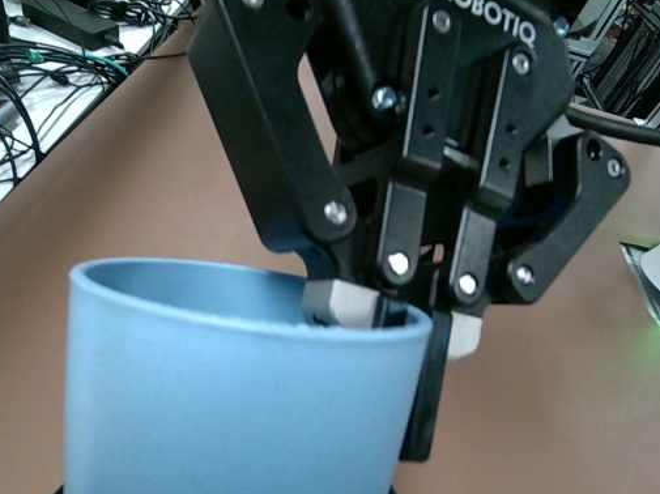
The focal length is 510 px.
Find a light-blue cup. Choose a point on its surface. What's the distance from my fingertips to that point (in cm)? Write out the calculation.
Where the fingertips would meet: at (233, 472), depth ≈ 16.4 cm
Light-blue cup: at (237, 429), depth ≈ 8.5 cm
Forward = object depth - fingertip depth = 8.5 - 16.4 = -7.9 cm
Right of the fingertips ≈ 0.6 cm
Down from the fingertips ≈ -3.7 cm
Distance = √(forward² + right² + down²) = √((-7.9)² + 0.6² + (-3.7)²) = 8.7 cm
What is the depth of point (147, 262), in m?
0.134
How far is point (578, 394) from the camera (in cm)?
60.5
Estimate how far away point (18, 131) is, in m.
0.758
